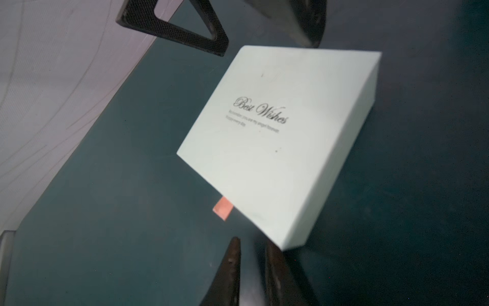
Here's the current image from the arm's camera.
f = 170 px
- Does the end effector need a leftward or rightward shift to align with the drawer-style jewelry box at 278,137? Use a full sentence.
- From the hand's current position, the drawer-style jewelry box at 278,137 is to the right.
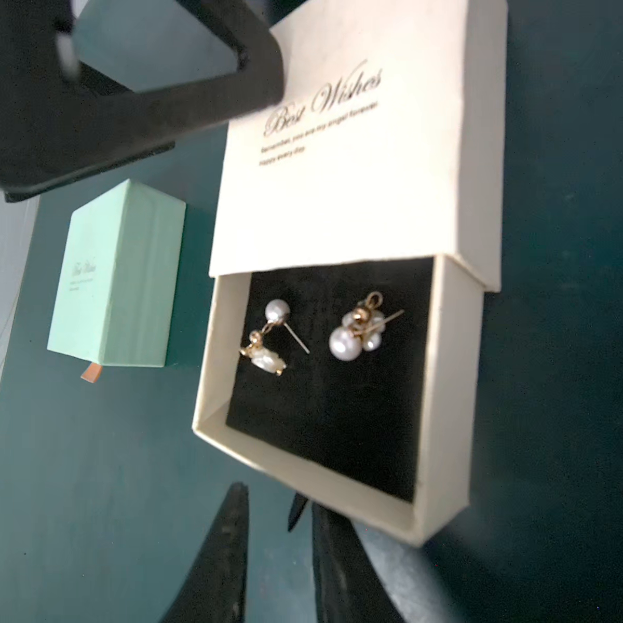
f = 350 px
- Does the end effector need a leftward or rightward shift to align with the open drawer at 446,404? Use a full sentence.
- From the hand's current position, the open drawer at 446,404 is to the right.
